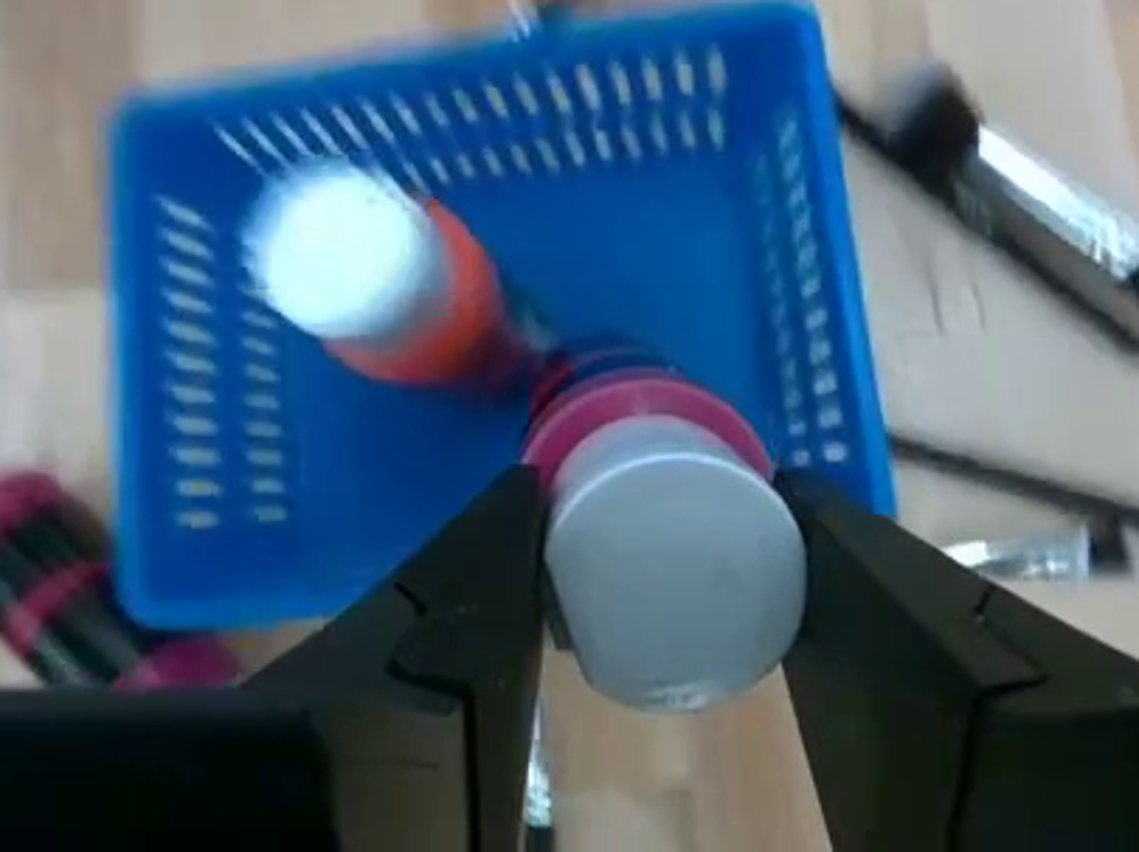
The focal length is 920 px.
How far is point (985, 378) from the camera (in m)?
0.223
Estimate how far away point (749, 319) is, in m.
0.231
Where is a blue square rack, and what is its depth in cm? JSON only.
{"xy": [620, 139], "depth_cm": 22.5}
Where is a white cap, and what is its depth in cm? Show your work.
Location: (338, 234)
Endpoints: (248, 251), (442, 251)
Span in pixels = 442 - 248 = 194 px
True span ≈ 3.1 cm
Depth = focal length · true span / span in pixels = 920 · 3.1 / 194 = 14.7 cm
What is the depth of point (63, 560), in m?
0.219
